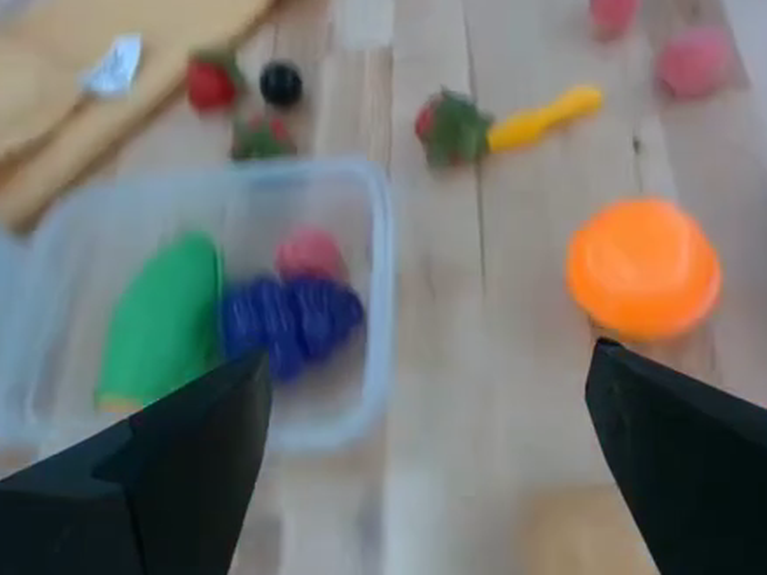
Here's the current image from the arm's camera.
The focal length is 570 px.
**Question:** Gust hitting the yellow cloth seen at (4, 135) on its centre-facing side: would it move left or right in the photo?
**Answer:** left

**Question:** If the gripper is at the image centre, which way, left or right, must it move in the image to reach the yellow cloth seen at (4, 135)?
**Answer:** left

